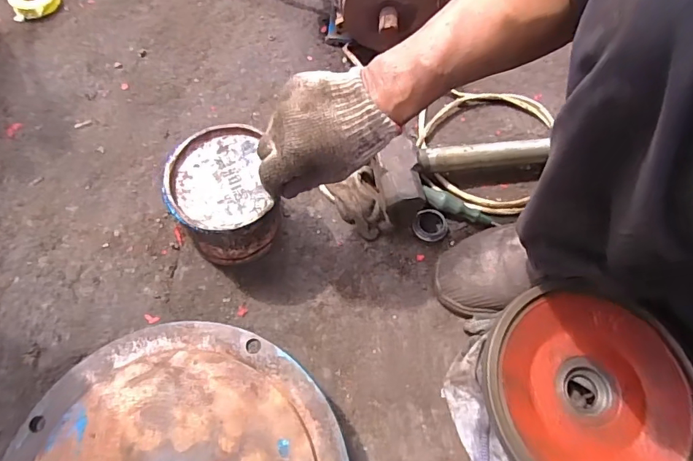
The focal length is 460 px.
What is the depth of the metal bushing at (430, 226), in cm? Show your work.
Endpoints: (411, 226), (449, 226)
Actual size ≈ 4.7 cm
Size in pixels = 449 − 411 = 38 px
Distance from the camera = focal length × actual size ÷ size in pixels = 460 × 4.7 ÷ 38 = 56.9 cm
